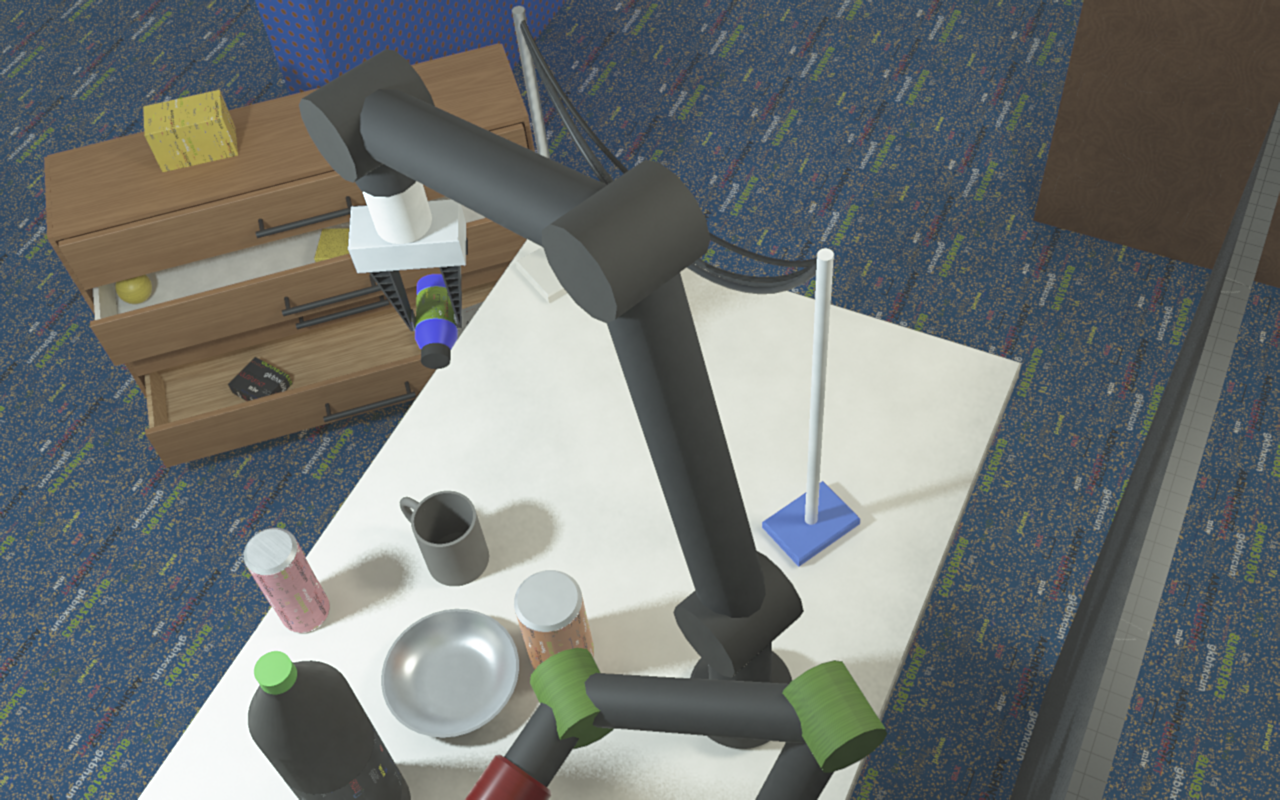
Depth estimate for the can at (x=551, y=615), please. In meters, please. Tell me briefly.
Somewhere near 1.28 m.
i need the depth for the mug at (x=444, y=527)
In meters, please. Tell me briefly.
1.47 m from the camera.
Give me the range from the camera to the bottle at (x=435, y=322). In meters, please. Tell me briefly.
Roughly 1.37 m from the viewpoint.
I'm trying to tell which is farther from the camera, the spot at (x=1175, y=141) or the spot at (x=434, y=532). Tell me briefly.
the spot at (x=1175, y=141)
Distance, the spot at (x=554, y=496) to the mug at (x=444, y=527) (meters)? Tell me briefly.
Just about 0.13 m.
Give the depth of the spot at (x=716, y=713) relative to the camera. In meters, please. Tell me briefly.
Maybe 1.02 m.
